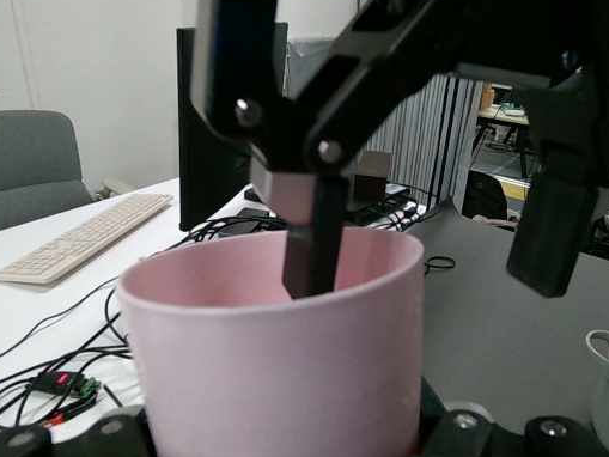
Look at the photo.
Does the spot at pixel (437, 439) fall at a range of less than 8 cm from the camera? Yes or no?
no

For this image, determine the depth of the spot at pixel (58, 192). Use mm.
1684

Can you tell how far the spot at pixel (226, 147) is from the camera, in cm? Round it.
86

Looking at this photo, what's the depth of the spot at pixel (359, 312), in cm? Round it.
9

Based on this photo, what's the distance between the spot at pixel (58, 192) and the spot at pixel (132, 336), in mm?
1801

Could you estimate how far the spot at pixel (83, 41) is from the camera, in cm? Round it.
218

